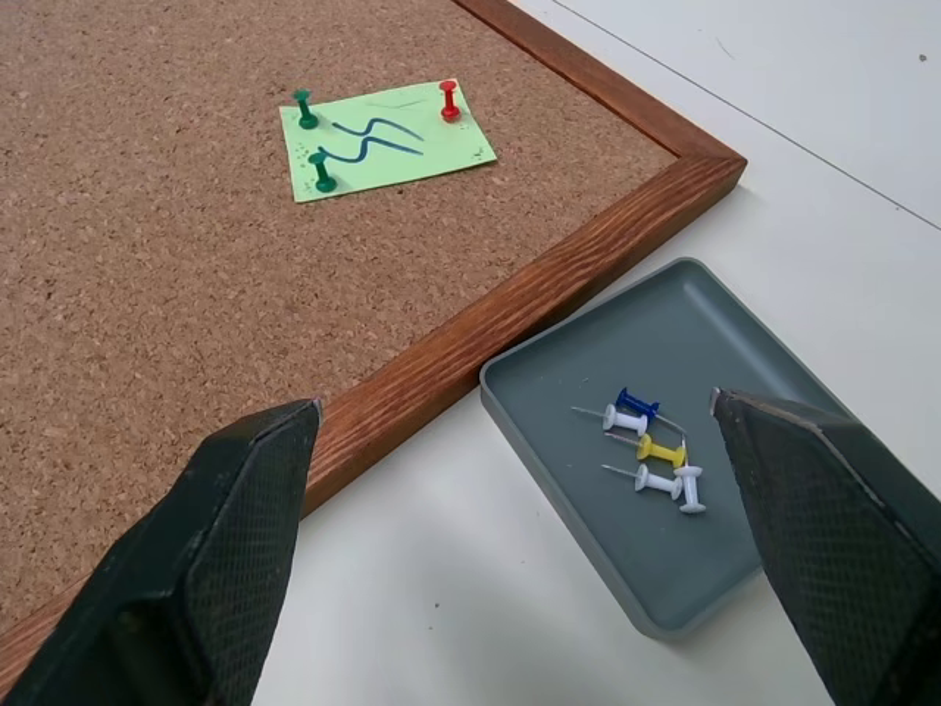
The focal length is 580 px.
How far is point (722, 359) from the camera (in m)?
0.190
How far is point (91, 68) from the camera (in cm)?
24.0
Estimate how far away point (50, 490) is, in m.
0.157
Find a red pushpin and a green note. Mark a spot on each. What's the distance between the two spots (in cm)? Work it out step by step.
Red pushpin: pixel (450, 109), depth ≈ 22.6 cm
Green note: pixel (385, 138), depth ≈ 22.4 cm
Difference in the image plane ≈ 2.8 cm
Depth difference = 22.6 − 22.4 = 0.2 cm
Distance = √(difference in the image plane² + depth difference²) = √(2.8² + 0.2²) = 2.8 cm
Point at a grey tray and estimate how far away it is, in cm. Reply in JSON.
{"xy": [691, 322], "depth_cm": 19.6}
